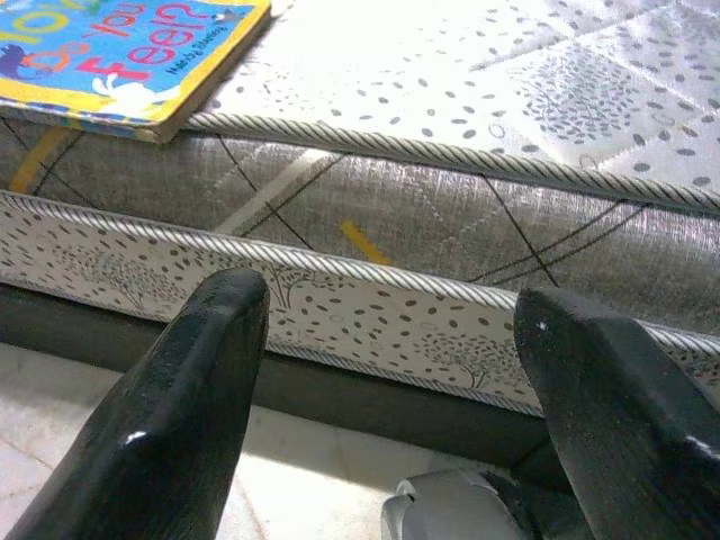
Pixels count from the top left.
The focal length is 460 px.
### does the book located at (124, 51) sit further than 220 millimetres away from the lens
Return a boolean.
True

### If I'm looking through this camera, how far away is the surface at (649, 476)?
It's 60 millimetres away.

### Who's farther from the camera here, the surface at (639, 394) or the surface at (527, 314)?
The more distant is the surface at (527, 314).

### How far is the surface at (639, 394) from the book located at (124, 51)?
Close to 323 millimetres.

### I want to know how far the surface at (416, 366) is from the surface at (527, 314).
Approximately 253 millimetres.

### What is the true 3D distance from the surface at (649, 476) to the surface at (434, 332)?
~235 millimetres

